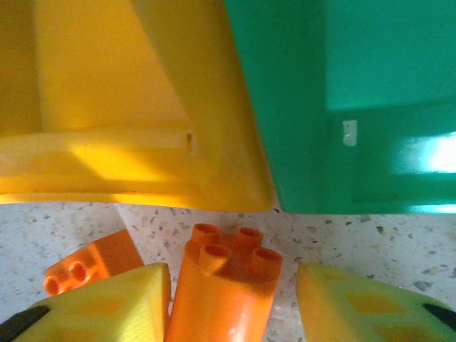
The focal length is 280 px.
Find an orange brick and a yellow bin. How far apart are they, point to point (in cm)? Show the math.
Orange brick: at (224, 293), depth ≈ 7.7 cm
Yellow bin: at (107, 164), depth ≈ 7.2 cm
Difference in the image plane ≈ 4.6 cm
Depth difference = 7.7 - 7.2 = 0.5 cm
Total distance = sqrt(difference in the image plane^2 + depth difference^2) = sqrt(4.6^2 + 0.5^2) = 4.6 cm
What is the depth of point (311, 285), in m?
0.08
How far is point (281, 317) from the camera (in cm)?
10.2
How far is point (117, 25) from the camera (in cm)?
10.8
